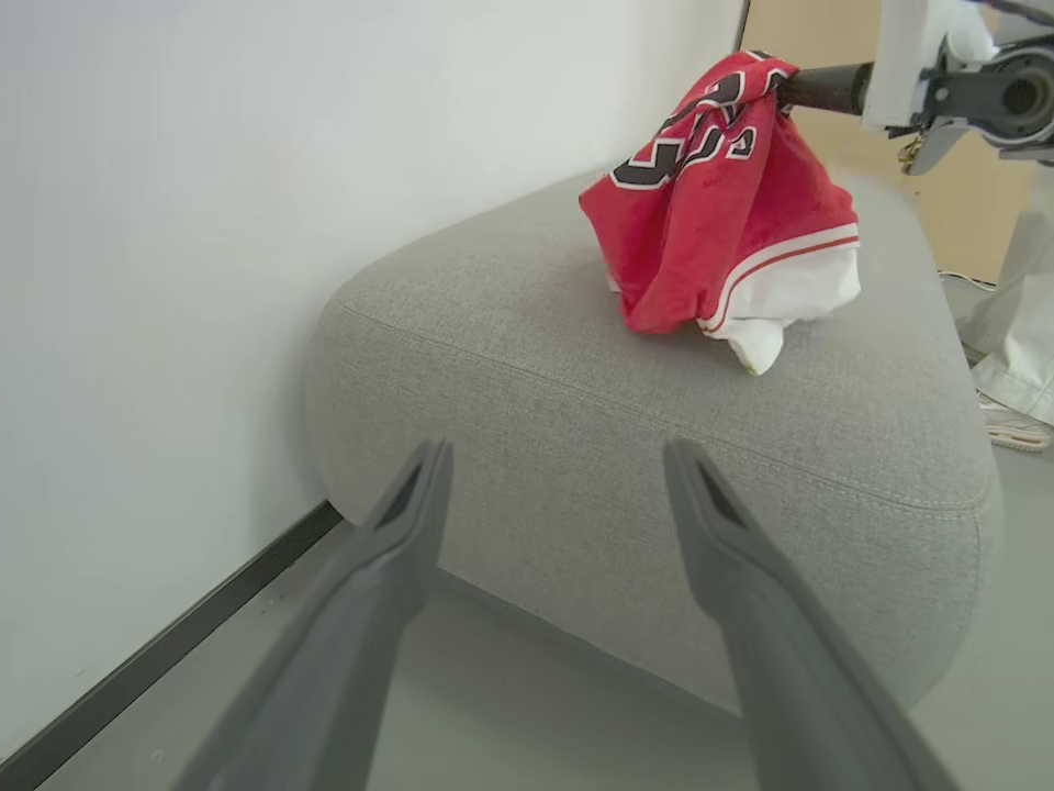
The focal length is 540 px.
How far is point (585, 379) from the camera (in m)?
0.372
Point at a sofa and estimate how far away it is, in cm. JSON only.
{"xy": [637, 439], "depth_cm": 35.5}
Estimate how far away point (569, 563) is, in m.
0.402
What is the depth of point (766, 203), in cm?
33.2
